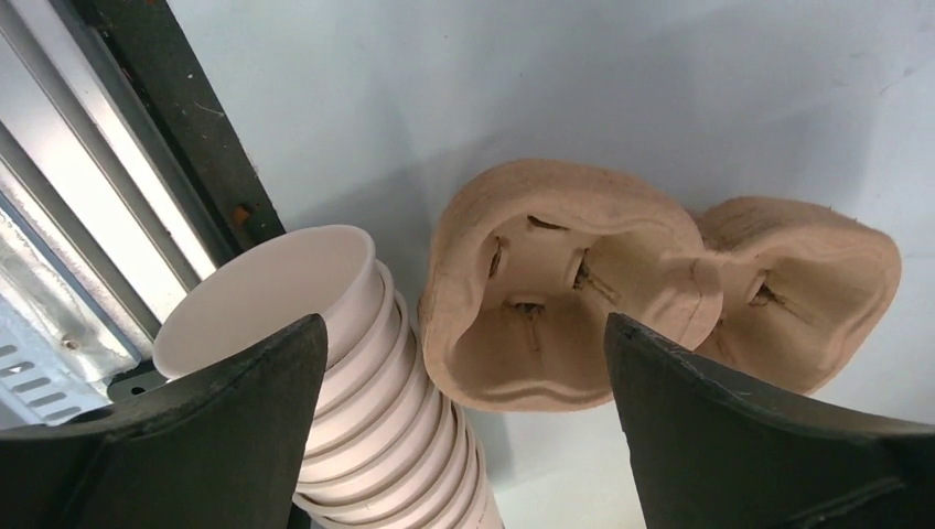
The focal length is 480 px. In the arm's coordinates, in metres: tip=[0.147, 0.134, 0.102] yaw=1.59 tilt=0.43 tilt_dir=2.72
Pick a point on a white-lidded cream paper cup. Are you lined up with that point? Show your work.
White-lidded cream paper cup: pixel (307, 274)
Spot straight below the gripper: (453, 287)
Error right in the image ≈ -0.054 m
Error up in the image ≈ -0.007 m (measured in the arm's xy plane; from this camera angle, the point appears above the landing spot)
Image right, in the arm's axes = (cos(yaw), sin(yaw)) = (cos(1.59), sin(1.59)) = (-0.019, 1.000)
Image up, in the arm's axes = (-sin(yaw), cos(yaw)) = (-1.000, -0.019)
Move = error right × image right + error up × image up = -0.054 × (-0.019, 1.000) + (-0.007) × (-1.000, -0.019) = (0.008, -0.054) m
Target = tip + move = (0.147, 0.134) + (0.008, -0.054) = (0.155, 0.080) m
Length of the move = √(0.008² + (-0.054)²) = 0.055 m
Lined up (within 0.02 m)? 0.055 ≥ 0.02, so no
